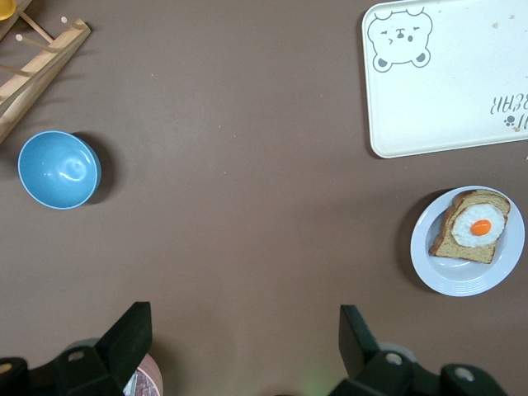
(1) How wide is the egg slice at x=477, y=227 where the fingers would close on it?
Solution: Probably around 0.094 metres.
